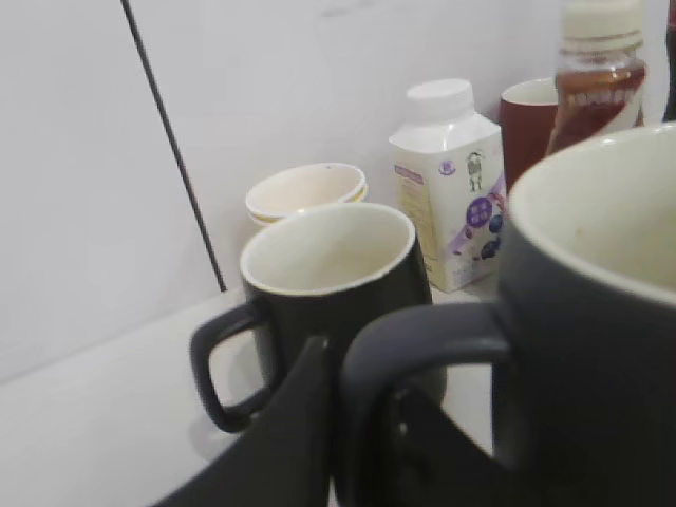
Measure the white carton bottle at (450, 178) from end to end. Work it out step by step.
Physical span ≈ 12.7 cm
Edges: (437, 82), (466, 283)
Span in pixels = √((466 − 437)² + (283 − 82)²) = 203 px
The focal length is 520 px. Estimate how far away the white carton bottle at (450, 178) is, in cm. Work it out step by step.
Distance = focal length × physical span ÷ span in pixels = 520 × 12.7 ÷ 203 = 32.5 cm
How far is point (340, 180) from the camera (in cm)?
32.2
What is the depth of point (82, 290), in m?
0.336
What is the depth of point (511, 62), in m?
0.452
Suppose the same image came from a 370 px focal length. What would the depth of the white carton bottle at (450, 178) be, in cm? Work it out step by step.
Distance = focal length × physical span ÷ span in pixels = 370 × 12.7 ÷ 203 = 23.1 cm
